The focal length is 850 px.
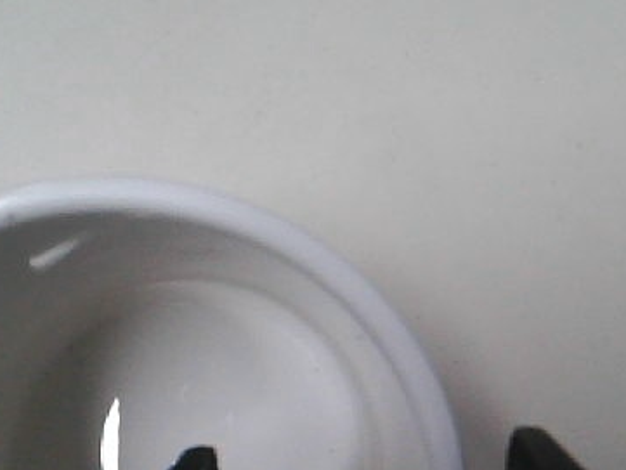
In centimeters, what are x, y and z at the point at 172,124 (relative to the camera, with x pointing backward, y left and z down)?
(-20.7, 3.3, -2.6)

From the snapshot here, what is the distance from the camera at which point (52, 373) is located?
18.7 cm

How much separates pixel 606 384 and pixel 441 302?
0.044 metres

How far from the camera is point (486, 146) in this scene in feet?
0.685

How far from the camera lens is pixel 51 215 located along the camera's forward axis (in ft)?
0.448

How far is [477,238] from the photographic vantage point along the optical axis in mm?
205

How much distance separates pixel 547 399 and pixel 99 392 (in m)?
0.104

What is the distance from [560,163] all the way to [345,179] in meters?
0.053

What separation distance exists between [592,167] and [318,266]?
0.101m

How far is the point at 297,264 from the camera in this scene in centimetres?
13.9

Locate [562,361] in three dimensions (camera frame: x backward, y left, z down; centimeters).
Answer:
(-20.1, -6.0, 3.0)

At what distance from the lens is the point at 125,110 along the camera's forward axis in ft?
0.679

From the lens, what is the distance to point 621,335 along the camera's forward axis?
202 millimetres

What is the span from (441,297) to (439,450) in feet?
0.253

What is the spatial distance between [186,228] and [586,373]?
10.9 cm

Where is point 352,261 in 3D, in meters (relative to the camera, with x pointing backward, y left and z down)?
(-0.203, -0.010, 0.006)

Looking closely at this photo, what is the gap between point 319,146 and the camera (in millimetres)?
207

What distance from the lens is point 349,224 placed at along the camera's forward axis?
8.05 inches
